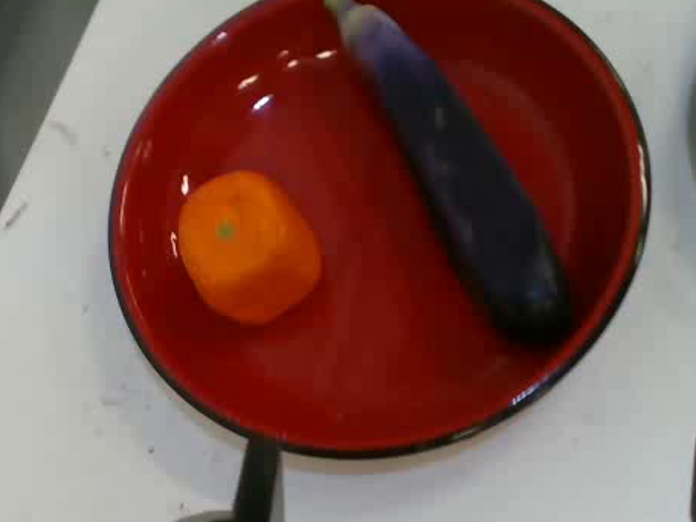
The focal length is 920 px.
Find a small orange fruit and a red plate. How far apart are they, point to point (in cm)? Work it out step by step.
Small orange fruit: at (248, 244), depth ≈ 40.2 cm
Red plate: at (360, 380), depth ≈ 42.0 cm
Offset in the image plane ≈ 7.9 cm
Depth offset = 42.0 - 40.2 = 1.8 cm
Distance = sqrt(offset in the image plane^2 + depth offset^2) = sqrt(7.9^2 + 1.8^2) = 8.1 cm
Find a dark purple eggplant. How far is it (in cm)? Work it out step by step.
Location: (463, 190)
Opposite edges: (417, 180), (492, 142)
Span in the image = sqrt((492 - 417)^2 + (180 - 142)^2) = 84 px
Physical span ≈ 3.7 cm
Distance = focal length * physical span / span in the image = 920 * 3.7 / 84 = 40.5 cm
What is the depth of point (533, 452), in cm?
39.3
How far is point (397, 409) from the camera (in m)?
0.41
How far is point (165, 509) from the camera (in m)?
0.42
